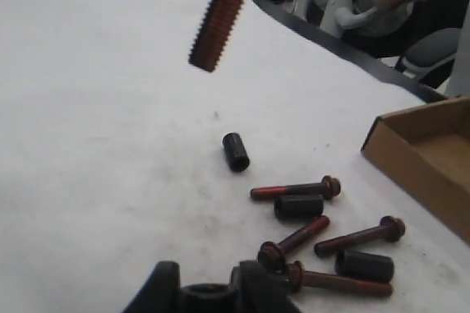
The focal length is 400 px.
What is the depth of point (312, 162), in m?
0.380
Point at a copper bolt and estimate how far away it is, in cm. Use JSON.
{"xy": [390, 230], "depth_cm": 31.0}
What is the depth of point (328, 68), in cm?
55.4
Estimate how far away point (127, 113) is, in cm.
39.3
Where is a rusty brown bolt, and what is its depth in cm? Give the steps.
Position in the image: (328, 186)
Edges: (260, 187), (340, 187)
Size in pixels = 340 - 260 = 80 px
True size ~ 6.8 cm
Depth = focal length * true size / size in pixels = 400 * 6.8 / 80 = 34.0 cm
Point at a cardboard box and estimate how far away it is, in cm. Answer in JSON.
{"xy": [417, 159], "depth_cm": 34.7}
